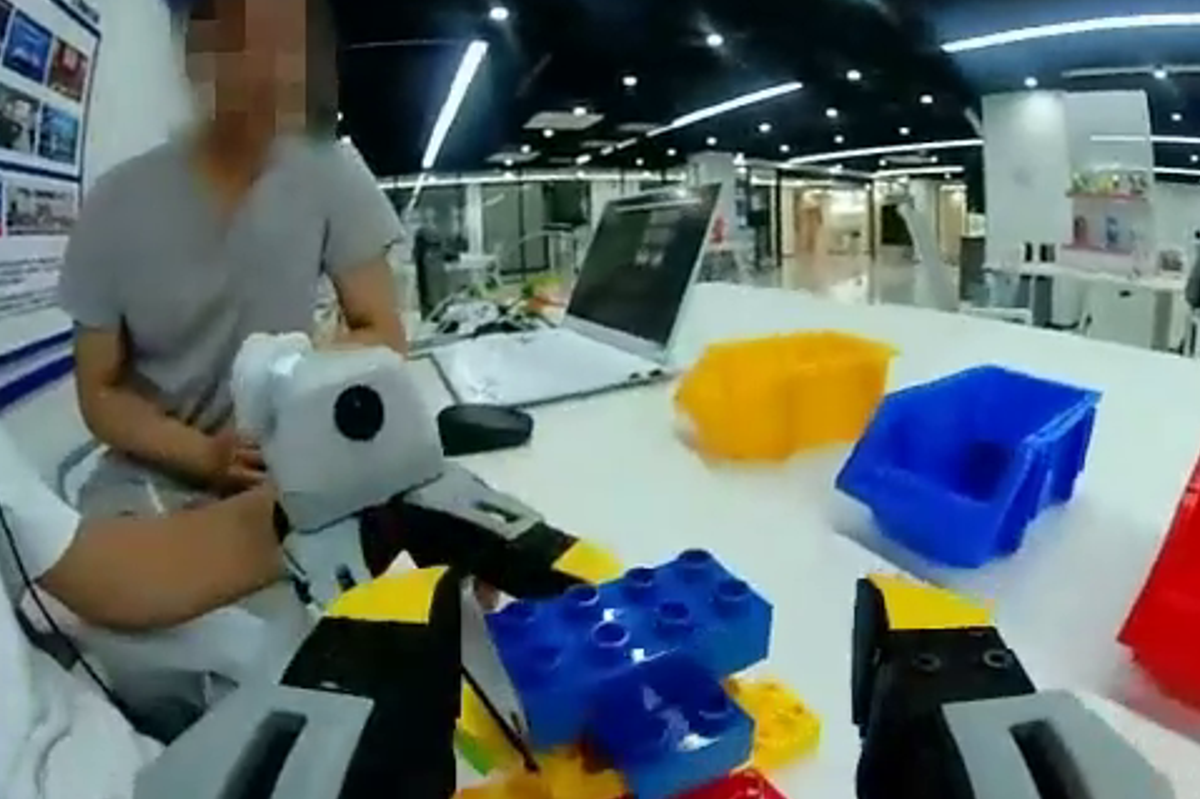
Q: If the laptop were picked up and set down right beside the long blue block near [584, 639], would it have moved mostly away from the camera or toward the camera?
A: toward the camera
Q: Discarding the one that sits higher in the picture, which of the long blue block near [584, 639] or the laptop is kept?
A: the long blue block
